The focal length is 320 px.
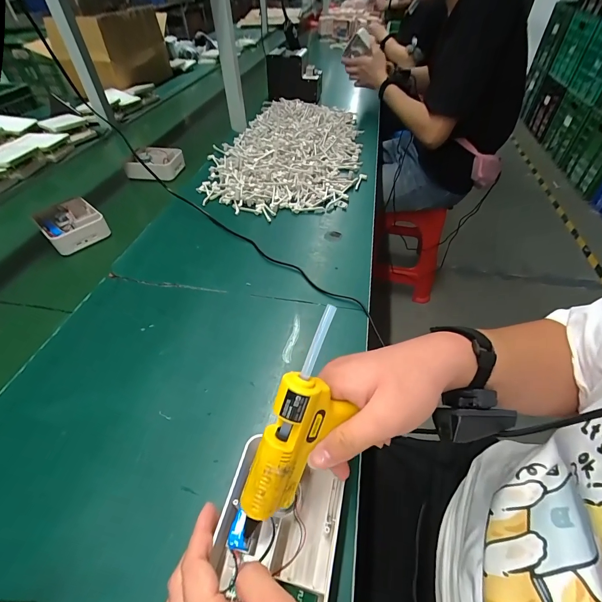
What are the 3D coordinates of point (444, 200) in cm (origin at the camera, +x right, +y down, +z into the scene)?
(53.1, -37.1, 118.2)

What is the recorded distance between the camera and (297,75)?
43.63 inches

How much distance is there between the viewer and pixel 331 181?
0.736 meters

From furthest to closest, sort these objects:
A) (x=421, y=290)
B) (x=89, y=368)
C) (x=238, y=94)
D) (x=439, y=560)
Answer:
1. (x=421, y=290)
2. (x=238, y=94)
3. (x=89, y=368)
4. (x=439, y=560)

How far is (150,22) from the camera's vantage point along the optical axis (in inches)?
54.53

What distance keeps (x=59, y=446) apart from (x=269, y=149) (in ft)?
2.429

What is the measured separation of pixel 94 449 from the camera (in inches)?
13.87

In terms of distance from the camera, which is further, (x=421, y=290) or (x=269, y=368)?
(x=421, y=290)

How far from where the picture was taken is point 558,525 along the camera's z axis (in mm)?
288

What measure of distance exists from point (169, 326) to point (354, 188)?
515 mm

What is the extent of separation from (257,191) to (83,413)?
521mm

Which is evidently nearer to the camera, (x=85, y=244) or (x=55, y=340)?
(x=55, y=340)

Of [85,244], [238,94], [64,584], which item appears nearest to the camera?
[64,584]

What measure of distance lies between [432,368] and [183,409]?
0.284 metres

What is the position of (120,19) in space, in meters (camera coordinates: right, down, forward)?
(-0.684, -1.068, 1.215)

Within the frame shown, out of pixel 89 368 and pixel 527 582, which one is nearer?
pixel 527 582

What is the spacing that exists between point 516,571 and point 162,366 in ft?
1.400

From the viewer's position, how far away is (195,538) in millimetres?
253

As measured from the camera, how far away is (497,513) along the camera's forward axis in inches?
12.88

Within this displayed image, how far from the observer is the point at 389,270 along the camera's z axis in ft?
4.632

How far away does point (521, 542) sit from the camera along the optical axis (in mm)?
297

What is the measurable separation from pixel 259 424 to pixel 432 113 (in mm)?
981

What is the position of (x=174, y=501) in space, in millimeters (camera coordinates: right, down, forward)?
(-124, 198, 316)
